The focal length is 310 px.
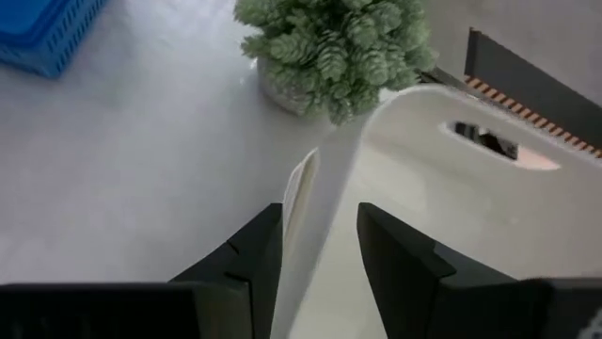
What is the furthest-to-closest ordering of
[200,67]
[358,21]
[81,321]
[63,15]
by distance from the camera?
[200,67]
[63,15]
[358,21]
[81,321]

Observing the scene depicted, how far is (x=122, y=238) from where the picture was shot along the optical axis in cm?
23.6

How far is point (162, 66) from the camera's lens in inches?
11.65

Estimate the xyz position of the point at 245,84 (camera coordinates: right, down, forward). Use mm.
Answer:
(-57, -88, 317)

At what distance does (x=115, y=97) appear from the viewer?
0.272 metres

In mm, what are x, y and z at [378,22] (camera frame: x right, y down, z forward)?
(53, -100, 208)

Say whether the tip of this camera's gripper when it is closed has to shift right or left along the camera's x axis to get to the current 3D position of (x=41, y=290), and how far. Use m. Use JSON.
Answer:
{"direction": "left", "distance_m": 0.040}

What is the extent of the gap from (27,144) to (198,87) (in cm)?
14.3

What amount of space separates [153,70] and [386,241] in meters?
0.289

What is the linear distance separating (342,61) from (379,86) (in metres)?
0.031

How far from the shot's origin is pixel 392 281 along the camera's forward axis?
8.0 centimetres

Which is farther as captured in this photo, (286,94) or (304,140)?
(304,140)

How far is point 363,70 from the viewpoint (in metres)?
0.210

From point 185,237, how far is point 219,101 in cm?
13.4

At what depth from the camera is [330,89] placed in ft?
0.727

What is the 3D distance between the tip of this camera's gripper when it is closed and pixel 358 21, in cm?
15.6

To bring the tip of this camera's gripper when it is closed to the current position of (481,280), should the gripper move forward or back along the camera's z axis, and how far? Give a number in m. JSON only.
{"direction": "back", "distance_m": 0.051}

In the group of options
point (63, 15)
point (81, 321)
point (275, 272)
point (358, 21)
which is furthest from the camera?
point (63, 15)

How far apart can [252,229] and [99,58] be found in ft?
0.938

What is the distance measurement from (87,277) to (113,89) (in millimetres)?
159

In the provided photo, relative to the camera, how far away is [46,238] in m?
0.222

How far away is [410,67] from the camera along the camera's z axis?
22.6 cm

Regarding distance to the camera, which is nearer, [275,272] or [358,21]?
[275,272]

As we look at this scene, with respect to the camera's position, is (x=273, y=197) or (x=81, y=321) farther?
(x=273, y=197)

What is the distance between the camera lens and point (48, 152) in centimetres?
24.2

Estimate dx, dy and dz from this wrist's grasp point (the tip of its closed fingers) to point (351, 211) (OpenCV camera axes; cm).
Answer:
(3.5, 1.9, 16.8)

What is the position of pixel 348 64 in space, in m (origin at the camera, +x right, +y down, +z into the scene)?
(0.034, -0.074, 0.216)
